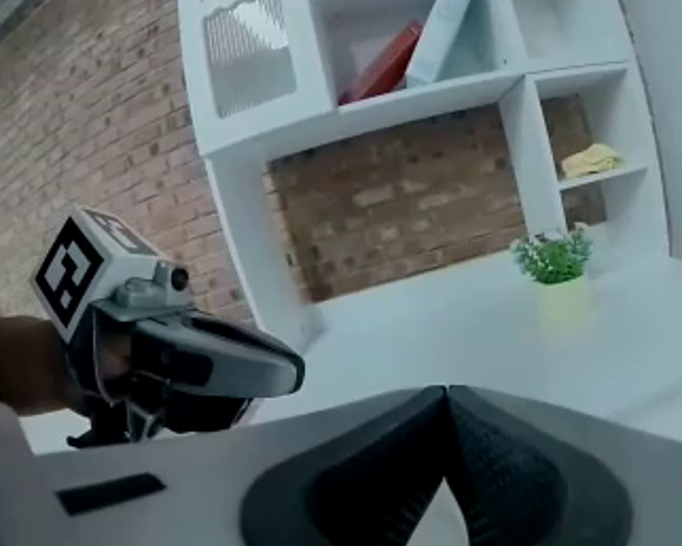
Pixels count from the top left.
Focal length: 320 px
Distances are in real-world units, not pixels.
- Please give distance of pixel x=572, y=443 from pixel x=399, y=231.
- 910 mm.
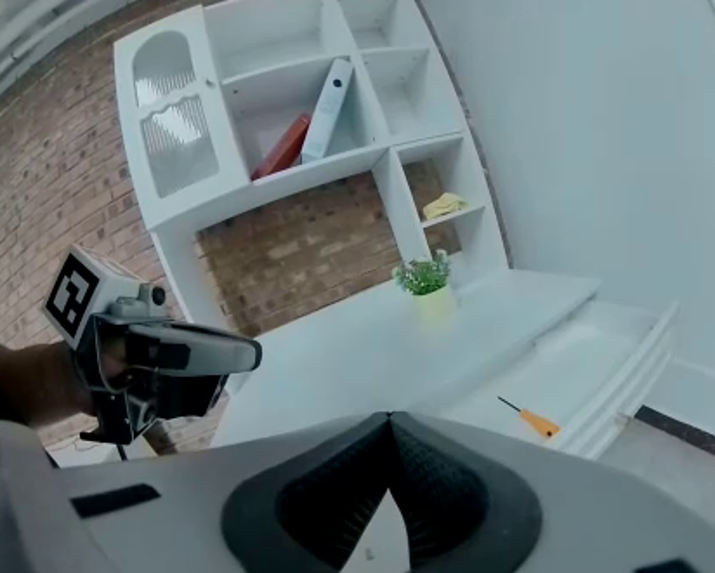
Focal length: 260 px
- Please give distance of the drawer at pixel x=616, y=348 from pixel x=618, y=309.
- 98 mm.
